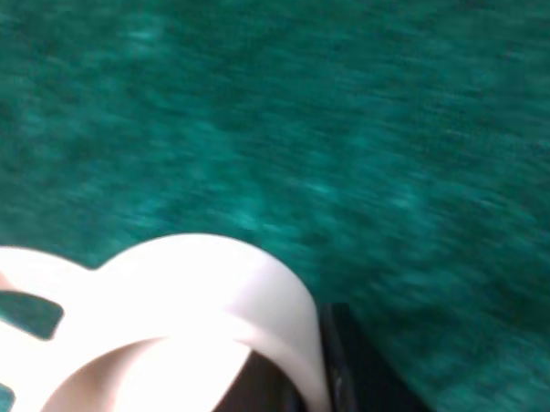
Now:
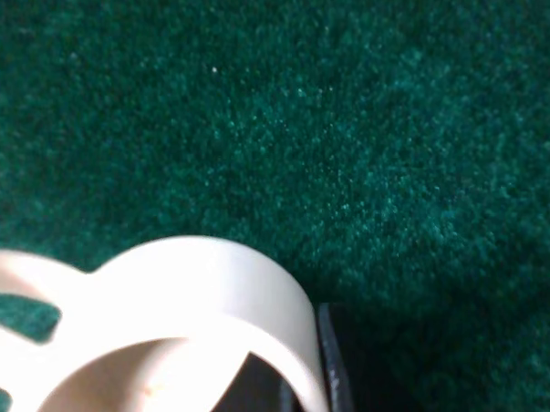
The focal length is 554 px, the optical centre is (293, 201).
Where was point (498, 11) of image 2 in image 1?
out of view
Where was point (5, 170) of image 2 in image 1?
out of view
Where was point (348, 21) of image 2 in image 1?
out of view
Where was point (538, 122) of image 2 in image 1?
out of view
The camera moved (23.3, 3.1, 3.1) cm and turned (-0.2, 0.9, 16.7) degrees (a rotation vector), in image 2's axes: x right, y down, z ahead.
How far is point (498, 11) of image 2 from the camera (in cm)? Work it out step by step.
In image 1: out of view, so can't triangulate
Estimated depth ≈ 16.8 cm
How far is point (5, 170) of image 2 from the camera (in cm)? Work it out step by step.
In image 1: out of view, so can't triangulate
Estimated depth ≈ 16.3 cm
